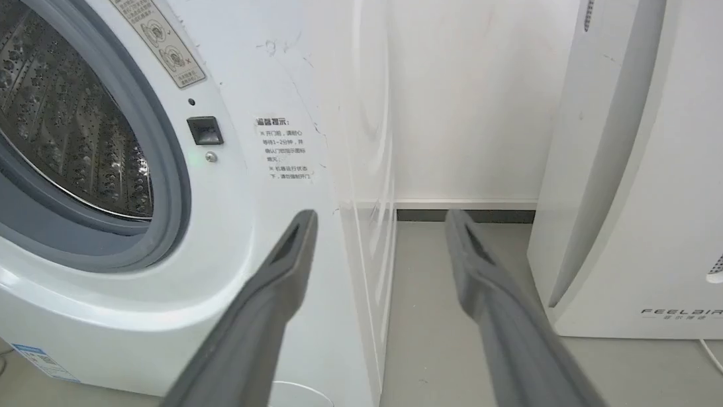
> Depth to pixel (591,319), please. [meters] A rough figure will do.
Pixel (591,319) sits about 0.53 m away.
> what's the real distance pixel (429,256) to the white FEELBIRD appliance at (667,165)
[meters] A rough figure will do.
Approximately 0.50 m.
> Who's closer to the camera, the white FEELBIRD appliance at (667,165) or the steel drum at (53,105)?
Looks like the white FEELBIRD appliance.
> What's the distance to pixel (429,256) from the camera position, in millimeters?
Around 781 mm.
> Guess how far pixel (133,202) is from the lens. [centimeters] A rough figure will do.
Close to 61 cm.
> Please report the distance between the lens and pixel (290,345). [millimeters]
Roughly 377 mm.
